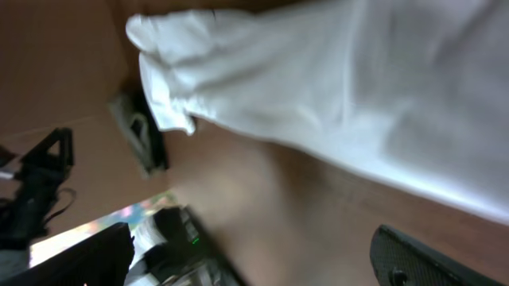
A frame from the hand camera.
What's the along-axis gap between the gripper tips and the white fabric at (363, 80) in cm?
8 centimetres
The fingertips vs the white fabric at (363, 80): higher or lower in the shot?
lower
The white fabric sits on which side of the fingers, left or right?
right
